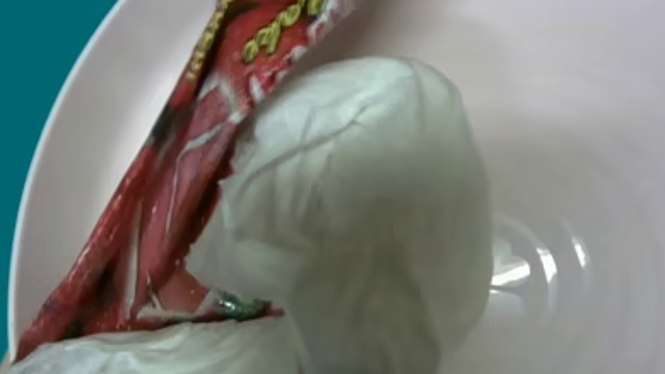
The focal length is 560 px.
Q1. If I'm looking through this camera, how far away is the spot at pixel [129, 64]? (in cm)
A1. 12.2 cm

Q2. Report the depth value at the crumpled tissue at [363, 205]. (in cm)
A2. 9.1 cm

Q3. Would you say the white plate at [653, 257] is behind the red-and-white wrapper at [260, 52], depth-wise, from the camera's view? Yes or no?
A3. yes

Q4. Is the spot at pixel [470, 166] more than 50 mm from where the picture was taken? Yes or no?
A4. yes

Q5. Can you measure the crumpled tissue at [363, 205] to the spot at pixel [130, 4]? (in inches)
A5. 2.8 in

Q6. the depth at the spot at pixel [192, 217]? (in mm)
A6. 92 mm

